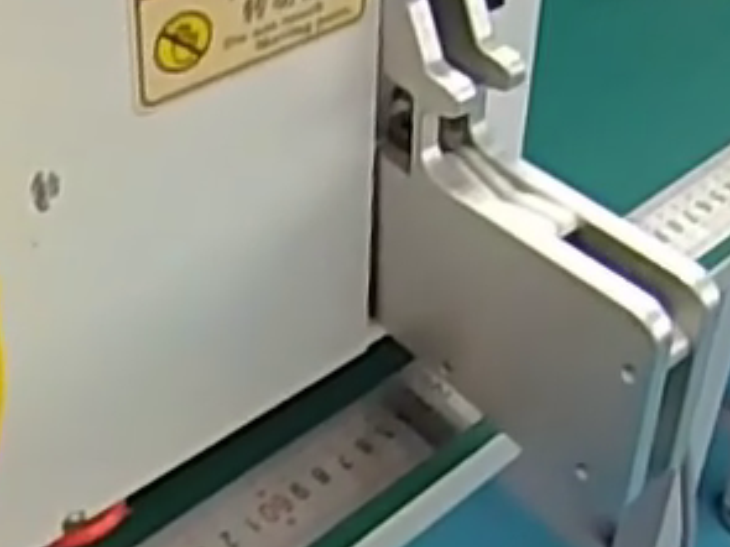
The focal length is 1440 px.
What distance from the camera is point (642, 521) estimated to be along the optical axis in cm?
122.5

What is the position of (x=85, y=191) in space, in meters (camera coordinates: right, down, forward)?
(-0.075, -0.022, 0.394)

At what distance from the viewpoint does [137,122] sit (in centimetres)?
39.3

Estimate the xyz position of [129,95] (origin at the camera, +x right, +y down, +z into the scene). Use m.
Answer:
(-0.063, -0.048, 0.385)

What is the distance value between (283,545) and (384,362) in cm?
8.4

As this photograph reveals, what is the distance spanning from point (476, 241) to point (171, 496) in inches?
5.43

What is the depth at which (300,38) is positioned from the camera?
16.41 inches

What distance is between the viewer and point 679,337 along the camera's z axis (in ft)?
1.394

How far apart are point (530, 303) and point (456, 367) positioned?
0.065 m

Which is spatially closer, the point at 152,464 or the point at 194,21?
the point at 194,21

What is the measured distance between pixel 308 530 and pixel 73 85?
0.190 metres

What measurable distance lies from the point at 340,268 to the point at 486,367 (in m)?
0.060

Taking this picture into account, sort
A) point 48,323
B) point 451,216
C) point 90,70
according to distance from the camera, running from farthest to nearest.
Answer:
1. point 451,216
2. point 48,323
3. point 90,70

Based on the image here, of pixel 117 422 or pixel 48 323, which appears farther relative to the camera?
pixel 117 422

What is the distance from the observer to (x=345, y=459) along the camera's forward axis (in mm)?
517

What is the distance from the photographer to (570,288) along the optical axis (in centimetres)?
43.1

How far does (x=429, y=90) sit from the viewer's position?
440 millimetres

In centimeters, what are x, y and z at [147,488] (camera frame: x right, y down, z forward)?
(-7.3, 7.2, 49.5)

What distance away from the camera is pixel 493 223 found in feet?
1.467

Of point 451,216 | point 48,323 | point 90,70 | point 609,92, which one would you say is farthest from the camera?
point 609,92

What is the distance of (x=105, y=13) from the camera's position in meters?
0.365

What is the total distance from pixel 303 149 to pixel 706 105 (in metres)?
0.415

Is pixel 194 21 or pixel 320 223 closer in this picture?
pixel 194 21
